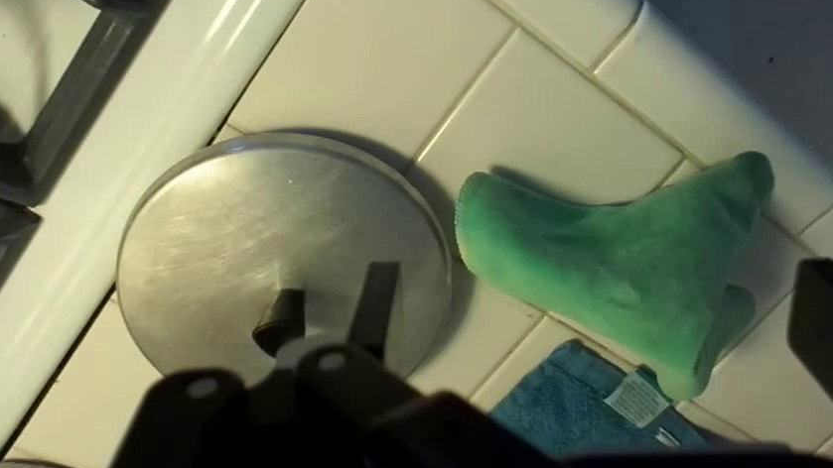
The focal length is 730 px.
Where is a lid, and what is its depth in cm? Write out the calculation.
Pixel: (272, 215)
Edges: (118, 265), (446, 248)
Span in pixels = sqrt((446 - 118)^2 + (265 - 248)^2) = 328 px
Actual span: about 15.1 cm
Distance = focal length * actual span / span in pixels = 730 * 15.1 / 328 = 33.6 cm
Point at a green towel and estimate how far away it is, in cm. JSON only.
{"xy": [621, 265], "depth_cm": 30.5}
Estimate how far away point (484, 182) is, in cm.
33.0
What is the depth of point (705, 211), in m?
0.325
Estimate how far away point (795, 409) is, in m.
0.450
